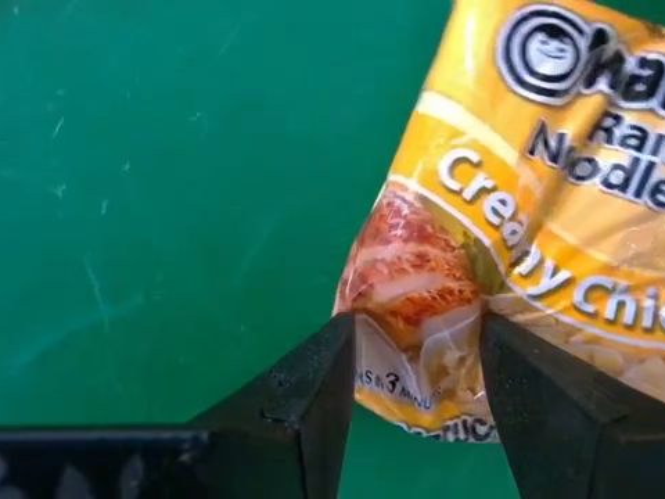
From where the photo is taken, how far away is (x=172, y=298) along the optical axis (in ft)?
0.394

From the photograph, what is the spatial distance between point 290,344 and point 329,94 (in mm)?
70

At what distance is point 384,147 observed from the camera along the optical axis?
0.421 ft

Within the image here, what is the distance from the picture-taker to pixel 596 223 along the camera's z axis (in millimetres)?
92

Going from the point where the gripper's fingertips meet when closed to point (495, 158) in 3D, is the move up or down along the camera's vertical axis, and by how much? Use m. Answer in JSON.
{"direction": "up", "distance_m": 0.040}

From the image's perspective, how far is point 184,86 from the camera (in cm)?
12.2

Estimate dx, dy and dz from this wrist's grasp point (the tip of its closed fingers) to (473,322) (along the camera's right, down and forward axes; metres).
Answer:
(0.010, -0.004, -0.011)

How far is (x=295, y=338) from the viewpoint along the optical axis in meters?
0.124

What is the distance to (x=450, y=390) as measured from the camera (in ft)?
0.333

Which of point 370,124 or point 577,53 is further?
point 370,124

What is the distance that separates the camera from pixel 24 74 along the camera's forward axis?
117 mm

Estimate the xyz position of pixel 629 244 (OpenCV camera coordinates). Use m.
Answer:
(0.065, -0.001, 0.091)

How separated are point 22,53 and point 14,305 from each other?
61 mm

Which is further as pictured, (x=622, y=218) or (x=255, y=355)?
(x=255, y=355)

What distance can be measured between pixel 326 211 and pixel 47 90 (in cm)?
7.4

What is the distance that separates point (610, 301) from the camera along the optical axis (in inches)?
3.66

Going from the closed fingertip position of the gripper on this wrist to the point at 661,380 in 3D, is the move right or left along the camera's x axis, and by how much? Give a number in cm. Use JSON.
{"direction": "right", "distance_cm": 5.3}

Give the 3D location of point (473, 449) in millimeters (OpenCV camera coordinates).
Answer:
(42, 59, 129)

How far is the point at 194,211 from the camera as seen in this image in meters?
0.121

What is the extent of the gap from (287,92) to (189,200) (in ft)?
0.129

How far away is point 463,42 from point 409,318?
0.061 metres

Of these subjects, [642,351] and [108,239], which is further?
[108,239]

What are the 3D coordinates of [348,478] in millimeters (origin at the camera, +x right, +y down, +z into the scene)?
(5, 64, 124)

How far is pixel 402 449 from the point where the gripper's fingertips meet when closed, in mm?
41

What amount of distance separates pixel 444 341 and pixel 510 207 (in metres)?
0.033
